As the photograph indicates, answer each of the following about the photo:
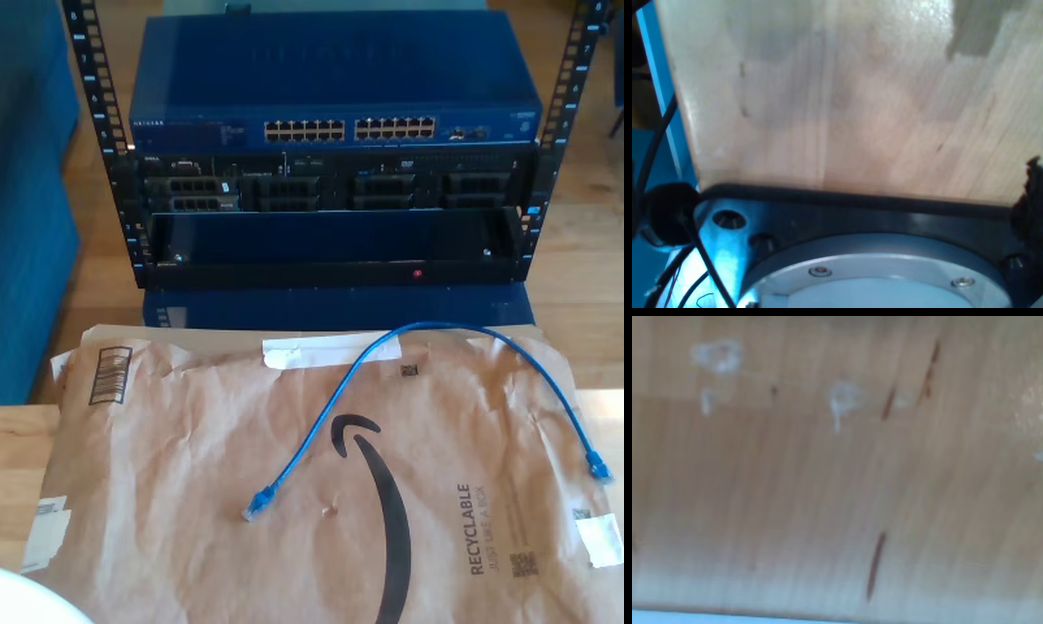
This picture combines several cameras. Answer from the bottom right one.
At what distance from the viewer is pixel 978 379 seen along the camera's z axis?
0.12 meters

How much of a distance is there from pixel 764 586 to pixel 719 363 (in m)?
0.04

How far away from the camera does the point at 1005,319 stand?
112mm

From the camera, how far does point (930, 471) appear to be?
127 millimetres

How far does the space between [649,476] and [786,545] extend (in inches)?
1.01

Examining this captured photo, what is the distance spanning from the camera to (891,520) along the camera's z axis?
13.2 cm

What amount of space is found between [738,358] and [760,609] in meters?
0.05

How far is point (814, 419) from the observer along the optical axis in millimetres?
119

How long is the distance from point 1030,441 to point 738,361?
0.05 m

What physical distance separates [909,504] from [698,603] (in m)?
0.04

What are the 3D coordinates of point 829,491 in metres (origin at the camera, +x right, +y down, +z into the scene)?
(-0.001, 0.003, 0.128)

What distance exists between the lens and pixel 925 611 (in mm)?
145

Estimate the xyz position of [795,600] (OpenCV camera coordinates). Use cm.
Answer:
(-0.7, 2.3, 14.1)

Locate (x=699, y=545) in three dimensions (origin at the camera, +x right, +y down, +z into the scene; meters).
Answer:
(-0.023, 0.012, 0.132)

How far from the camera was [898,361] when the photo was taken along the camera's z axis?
4.52 inches

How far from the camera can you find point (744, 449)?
0.12 m

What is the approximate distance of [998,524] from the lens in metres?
0.13
